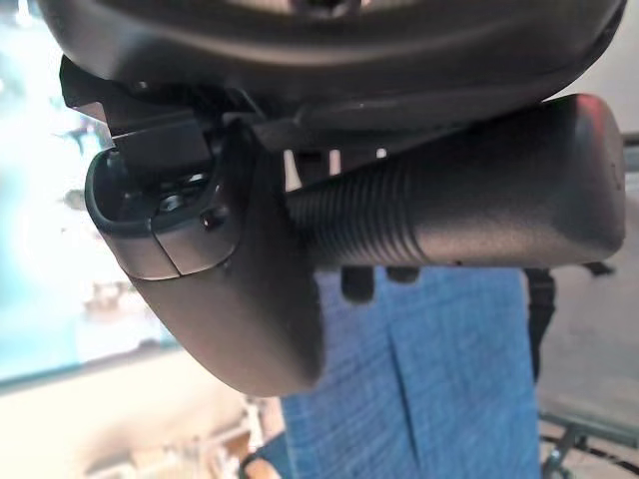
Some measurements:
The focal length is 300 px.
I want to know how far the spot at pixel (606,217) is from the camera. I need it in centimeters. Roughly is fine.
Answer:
5 centimeters
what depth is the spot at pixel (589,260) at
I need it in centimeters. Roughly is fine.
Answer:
6 centimeters
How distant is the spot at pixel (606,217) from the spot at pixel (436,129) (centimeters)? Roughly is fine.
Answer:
4 centimeters
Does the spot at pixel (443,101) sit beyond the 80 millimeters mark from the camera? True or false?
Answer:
false
